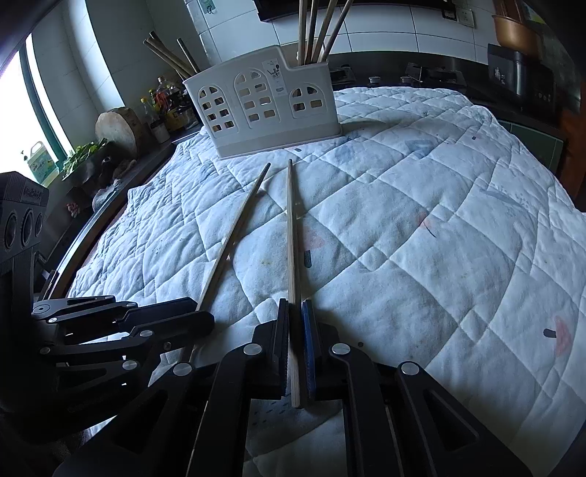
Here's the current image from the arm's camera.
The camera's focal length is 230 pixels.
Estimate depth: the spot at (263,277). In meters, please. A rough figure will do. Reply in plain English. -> The picture puts the spot at (263,277) at a depth of 0.15 m.
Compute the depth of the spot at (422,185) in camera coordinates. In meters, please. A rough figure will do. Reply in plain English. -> Measured from the camera, the spot at (422,185) is 0.17 m away.
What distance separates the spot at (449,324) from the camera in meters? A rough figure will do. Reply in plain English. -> The spot at (449,324) appears at a camera distance of 0.10 m.
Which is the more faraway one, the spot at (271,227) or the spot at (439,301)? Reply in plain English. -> Out of the spot at (271,227) and the spot at (439,301), the one further from the camera is the spot at (271,227).
